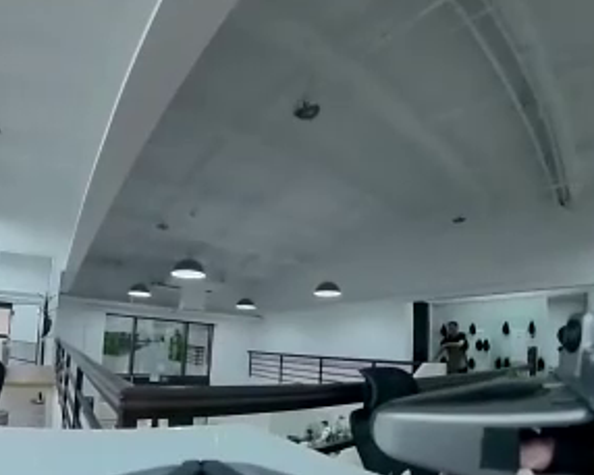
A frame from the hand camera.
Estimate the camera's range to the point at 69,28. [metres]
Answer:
2.04 m
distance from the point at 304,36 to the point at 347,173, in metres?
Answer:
2.10 m
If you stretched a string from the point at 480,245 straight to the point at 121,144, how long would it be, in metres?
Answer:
5.77 m
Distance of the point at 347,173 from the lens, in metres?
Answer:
4.35 m
